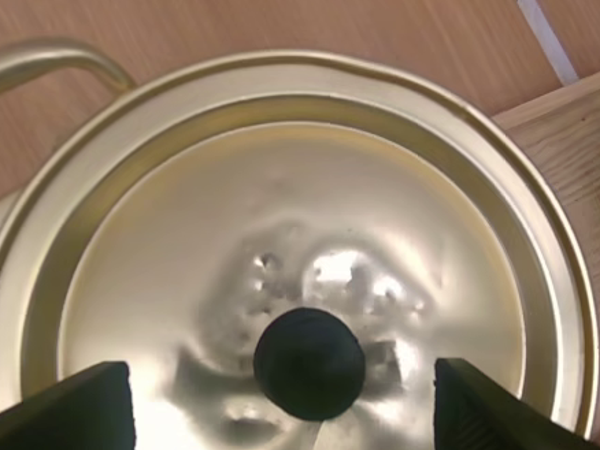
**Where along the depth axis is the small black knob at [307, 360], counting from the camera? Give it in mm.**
135 mm

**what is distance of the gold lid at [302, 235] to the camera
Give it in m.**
0.154 m

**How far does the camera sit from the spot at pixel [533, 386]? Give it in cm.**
15.3 cm

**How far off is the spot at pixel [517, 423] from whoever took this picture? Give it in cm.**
7.6 cm

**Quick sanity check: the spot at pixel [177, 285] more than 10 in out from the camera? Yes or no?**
No

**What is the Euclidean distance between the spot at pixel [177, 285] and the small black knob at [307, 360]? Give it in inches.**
1.6 in

